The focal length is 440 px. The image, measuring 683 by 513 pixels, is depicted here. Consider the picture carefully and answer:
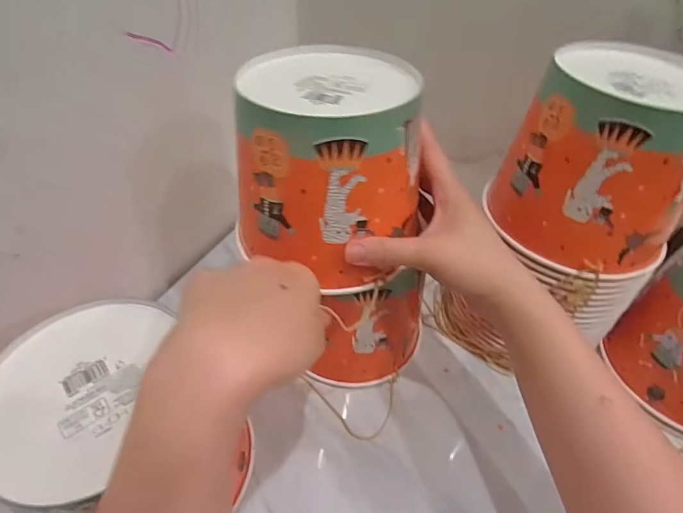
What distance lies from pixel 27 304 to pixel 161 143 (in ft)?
0.609

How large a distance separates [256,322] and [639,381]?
15.79 inches

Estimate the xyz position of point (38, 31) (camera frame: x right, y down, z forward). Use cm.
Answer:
(-21.1, -15.7, 30.5)

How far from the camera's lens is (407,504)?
1.178ft

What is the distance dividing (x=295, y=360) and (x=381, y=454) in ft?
0.694

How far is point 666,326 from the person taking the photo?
1.292ft

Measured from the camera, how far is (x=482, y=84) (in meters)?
0.843

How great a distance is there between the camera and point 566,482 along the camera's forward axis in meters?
0.272

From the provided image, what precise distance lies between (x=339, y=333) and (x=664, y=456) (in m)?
0.239

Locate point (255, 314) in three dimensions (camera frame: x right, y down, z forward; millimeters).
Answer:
(-42, 28, 212)

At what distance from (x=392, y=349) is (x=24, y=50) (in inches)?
14.48

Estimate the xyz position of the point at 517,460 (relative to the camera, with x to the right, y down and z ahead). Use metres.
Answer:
(0.155, 0.180, 0.388)

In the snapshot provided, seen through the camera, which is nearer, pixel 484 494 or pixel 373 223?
pixel 373 223

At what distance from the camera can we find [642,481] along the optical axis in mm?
239

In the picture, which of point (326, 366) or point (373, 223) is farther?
point (326, 366)

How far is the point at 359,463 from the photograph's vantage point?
0.380 meters

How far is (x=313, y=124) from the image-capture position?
265mm

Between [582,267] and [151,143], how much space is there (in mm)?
400

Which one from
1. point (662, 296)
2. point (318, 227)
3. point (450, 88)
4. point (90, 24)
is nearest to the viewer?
point (318, 227)

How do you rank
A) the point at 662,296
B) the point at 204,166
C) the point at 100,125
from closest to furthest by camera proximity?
the point at 100,125
the point at 662,296
the point at 204,166

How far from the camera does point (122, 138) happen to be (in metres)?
0.394

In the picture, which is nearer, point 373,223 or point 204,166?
point 373,223

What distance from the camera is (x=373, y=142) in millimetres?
274
